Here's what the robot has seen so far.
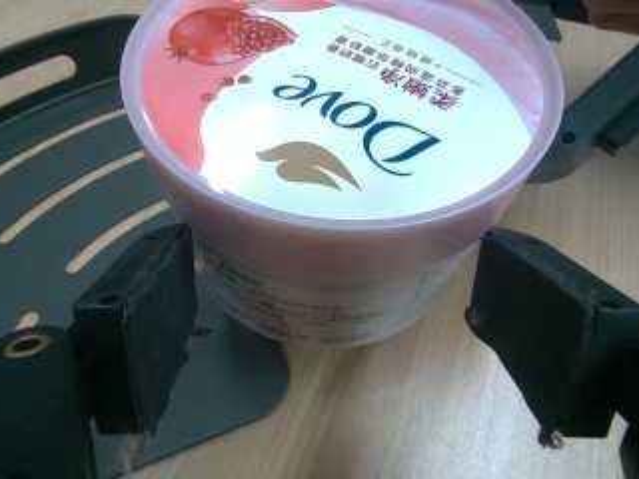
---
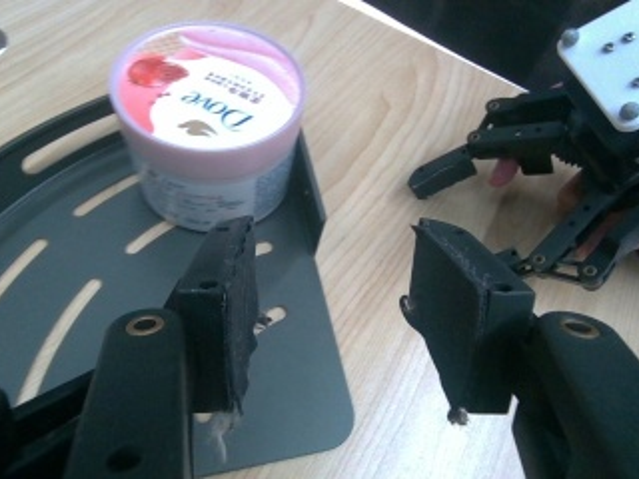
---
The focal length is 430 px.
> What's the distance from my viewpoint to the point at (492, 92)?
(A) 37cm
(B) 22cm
A
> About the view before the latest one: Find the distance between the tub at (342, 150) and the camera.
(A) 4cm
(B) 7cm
B
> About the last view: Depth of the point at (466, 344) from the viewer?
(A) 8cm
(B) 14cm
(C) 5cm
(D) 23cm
A
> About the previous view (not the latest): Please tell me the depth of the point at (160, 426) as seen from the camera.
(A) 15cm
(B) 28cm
A
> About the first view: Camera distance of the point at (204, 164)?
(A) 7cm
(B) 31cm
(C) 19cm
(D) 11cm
A
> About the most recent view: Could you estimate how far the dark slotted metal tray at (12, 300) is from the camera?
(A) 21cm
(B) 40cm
A
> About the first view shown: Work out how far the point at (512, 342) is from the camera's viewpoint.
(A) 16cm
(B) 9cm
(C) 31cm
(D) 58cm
B
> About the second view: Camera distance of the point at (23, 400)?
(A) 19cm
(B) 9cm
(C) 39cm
A
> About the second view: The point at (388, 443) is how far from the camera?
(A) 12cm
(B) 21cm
B
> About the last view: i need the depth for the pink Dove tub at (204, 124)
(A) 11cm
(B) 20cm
B
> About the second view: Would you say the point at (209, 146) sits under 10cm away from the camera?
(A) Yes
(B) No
B
